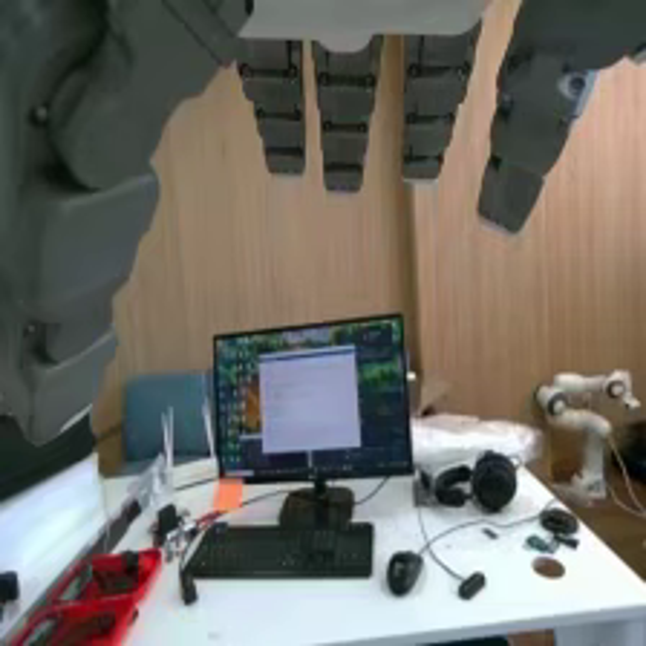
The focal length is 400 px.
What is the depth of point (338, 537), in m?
0.962
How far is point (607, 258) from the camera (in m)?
2.750
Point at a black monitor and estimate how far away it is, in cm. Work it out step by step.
Pixel: (321, 402)
Endpoints: (216, 429), (409, 416)
Size in the image = √((409 - 216)² + (429 - 416)²) = 193 px
True size ≈ 54.4 cm
Depth = focal length × true size / size in the image = 400 × 54.4 / 193 = 112.7 cm
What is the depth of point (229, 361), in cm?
114.1
